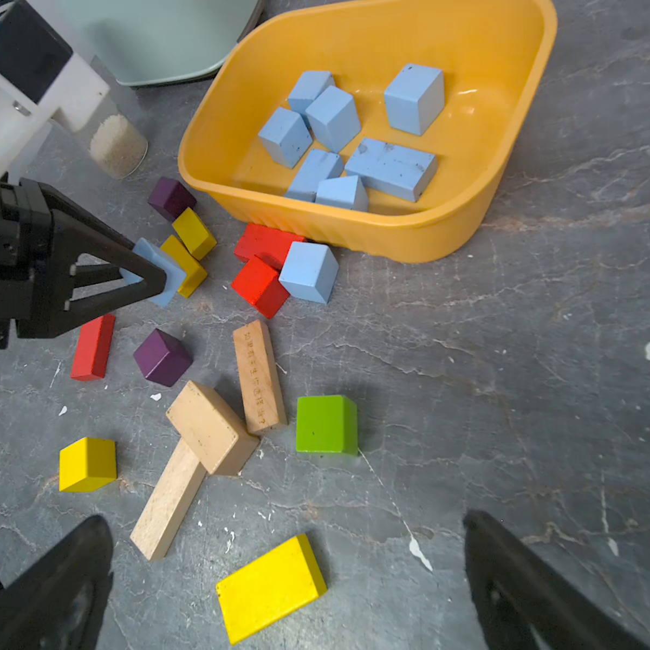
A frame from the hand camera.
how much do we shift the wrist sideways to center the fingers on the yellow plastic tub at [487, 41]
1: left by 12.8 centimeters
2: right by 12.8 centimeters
2: right by 12.8 centimeters

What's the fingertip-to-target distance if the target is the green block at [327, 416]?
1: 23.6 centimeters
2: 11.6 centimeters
2: 11.6 centimeters

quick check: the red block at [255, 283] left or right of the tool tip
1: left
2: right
1: left

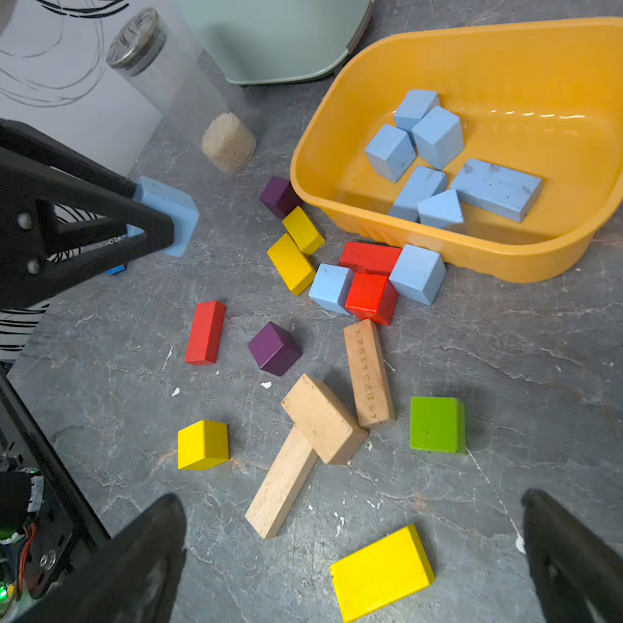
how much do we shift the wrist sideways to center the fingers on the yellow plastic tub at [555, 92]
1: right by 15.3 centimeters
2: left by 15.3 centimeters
1: right by 15.3 centimeters

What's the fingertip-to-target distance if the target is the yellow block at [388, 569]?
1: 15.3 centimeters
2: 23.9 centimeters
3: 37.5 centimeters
1: 15.3 centimeters

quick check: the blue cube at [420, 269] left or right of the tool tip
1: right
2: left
1: right

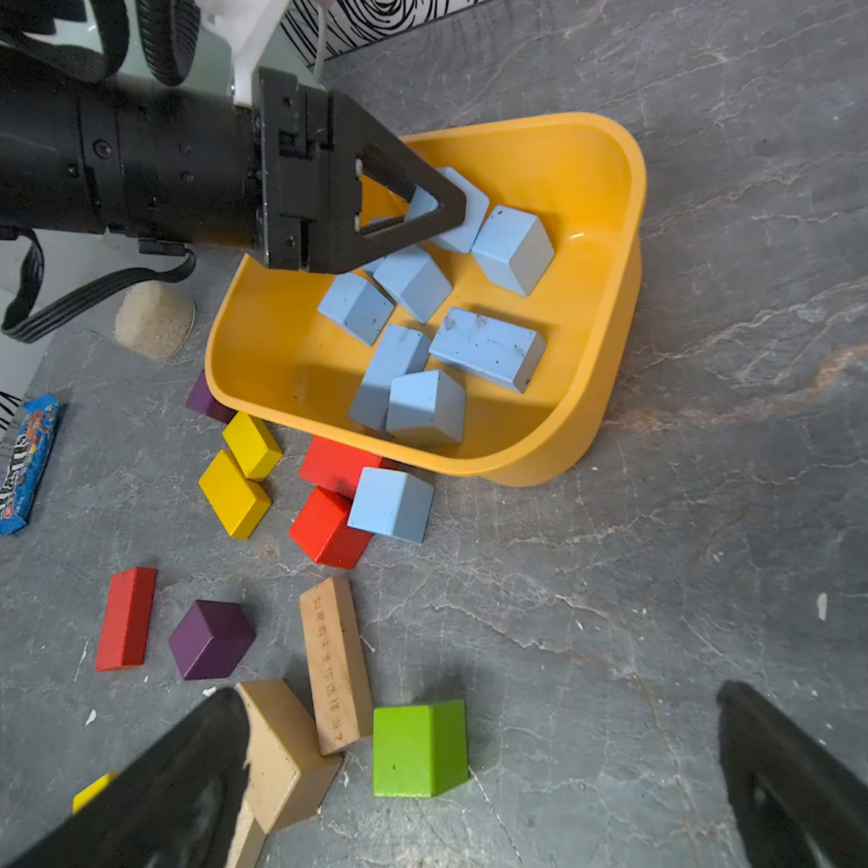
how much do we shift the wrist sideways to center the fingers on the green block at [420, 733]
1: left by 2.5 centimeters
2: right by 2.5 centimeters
1: left by 2.5 centimeters

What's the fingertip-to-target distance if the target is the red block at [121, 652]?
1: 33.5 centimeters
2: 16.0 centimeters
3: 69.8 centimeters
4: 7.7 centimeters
1: 33.5 centimeters

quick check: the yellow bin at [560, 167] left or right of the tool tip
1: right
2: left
1: right

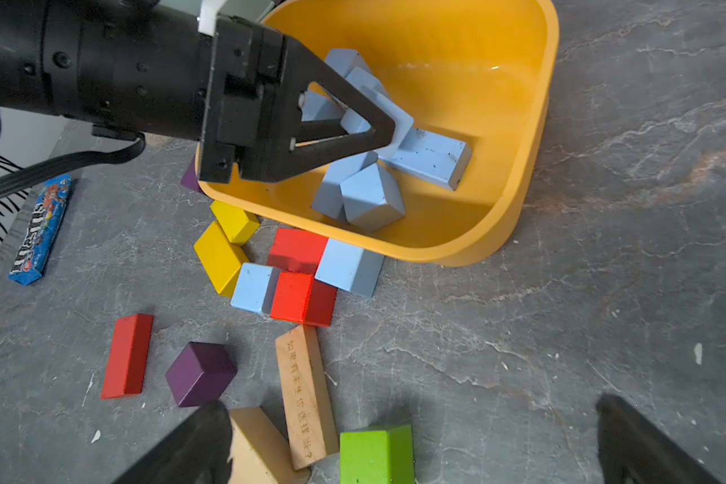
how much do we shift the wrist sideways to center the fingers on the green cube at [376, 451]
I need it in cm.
left by 1.9 centimeters

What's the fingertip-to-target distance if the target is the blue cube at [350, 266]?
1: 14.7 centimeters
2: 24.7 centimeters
1: 14.7 centimeters

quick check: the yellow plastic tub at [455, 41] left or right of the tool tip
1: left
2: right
2: right

